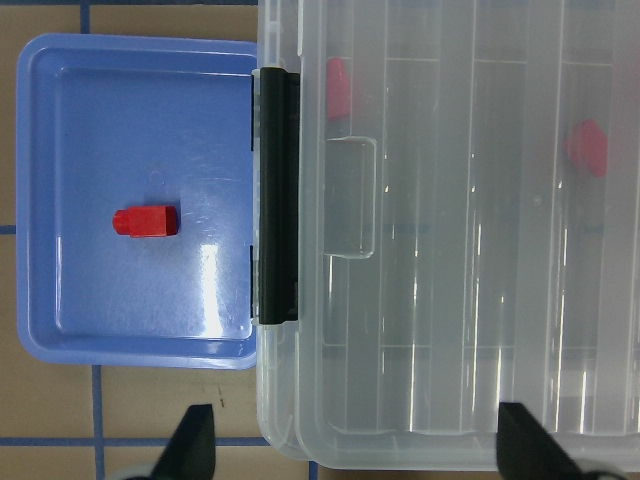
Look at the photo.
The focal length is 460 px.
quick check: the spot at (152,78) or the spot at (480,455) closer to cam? the spot at (480,455)
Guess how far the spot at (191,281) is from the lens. approximately 0.500m
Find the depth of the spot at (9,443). approximately 0.510m
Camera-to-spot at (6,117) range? approximately 0.489m
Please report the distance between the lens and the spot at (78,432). approximately 0.509m
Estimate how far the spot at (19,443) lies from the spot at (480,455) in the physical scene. approximately 0.489m
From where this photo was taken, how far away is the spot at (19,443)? approximately 0.509m
